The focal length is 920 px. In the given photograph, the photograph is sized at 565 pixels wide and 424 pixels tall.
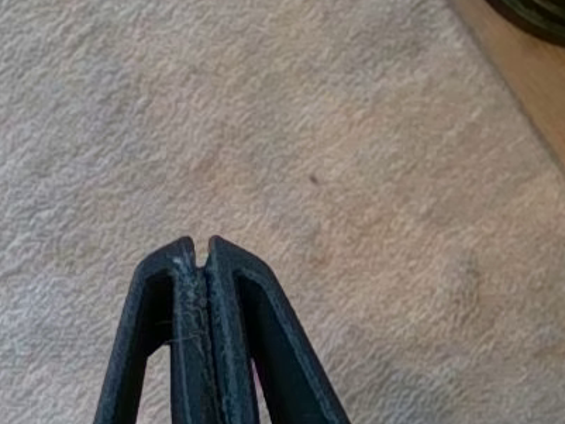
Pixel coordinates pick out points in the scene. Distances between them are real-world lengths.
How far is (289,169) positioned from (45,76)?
0.177 metres

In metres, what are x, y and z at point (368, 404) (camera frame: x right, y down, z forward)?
(0.057, 0.134, 0.642)

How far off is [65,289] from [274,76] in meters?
0.203

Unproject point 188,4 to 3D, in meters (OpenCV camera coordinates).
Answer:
(-0.067, -0.139, 0.647)

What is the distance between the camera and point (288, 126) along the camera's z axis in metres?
0.651

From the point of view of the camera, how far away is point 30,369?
603 millimetres

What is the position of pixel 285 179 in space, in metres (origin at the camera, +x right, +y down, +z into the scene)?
(-0.001, -0.020, 0.648)

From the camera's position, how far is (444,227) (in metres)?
0.664

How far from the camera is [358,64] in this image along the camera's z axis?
665 mm

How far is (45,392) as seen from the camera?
0.603 meters

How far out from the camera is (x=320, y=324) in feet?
2.082

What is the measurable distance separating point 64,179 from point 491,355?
317mm

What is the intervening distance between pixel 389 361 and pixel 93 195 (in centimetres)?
23.2

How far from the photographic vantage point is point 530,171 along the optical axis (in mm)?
679

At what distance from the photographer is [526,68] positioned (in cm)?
68.7

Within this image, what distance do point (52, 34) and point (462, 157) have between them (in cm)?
29.2

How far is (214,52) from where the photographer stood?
2.123ft
